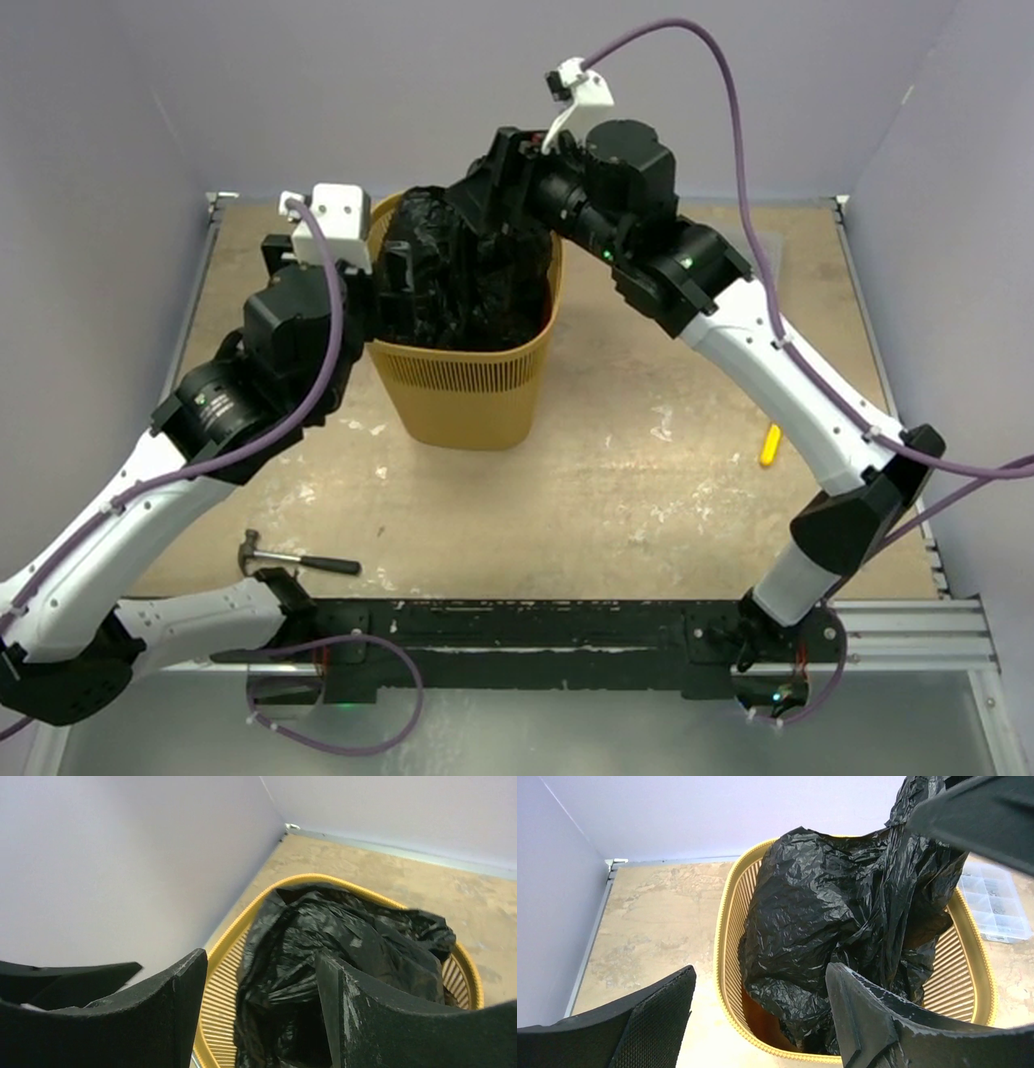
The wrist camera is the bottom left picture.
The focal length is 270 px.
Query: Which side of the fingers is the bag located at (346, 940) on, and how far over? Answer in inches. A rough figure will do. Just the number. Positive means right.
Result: +3
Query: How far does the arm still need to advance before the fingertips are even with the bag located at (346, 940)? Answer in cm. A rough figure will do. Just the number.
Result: 5
